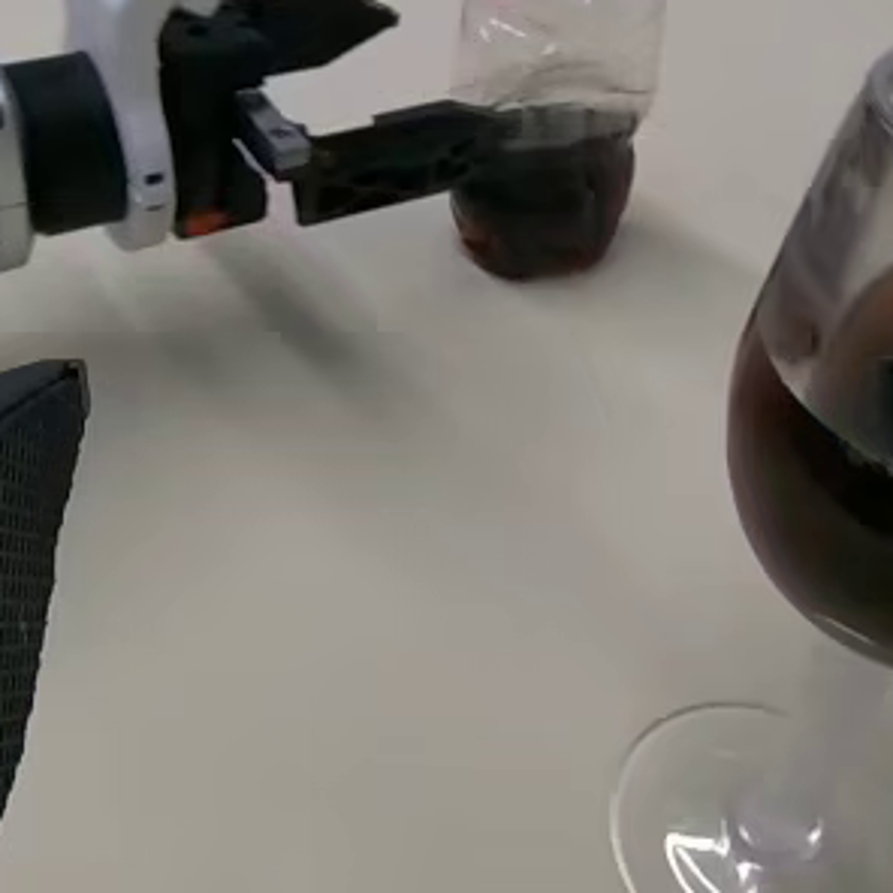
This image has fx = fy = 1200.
Q1. What's the z-distance of the bottle from the camera in cm? Number only.
A1. 36.6

Q2. Planning a pinch grasp: is the dark drink at column 535, row 209 narrower than the 14 cm finger gap?
A2. Yep

Q3. So how far away from us is the dark drink at column 535, row 209 in this picture in cm? Number only.
A3. 39.6

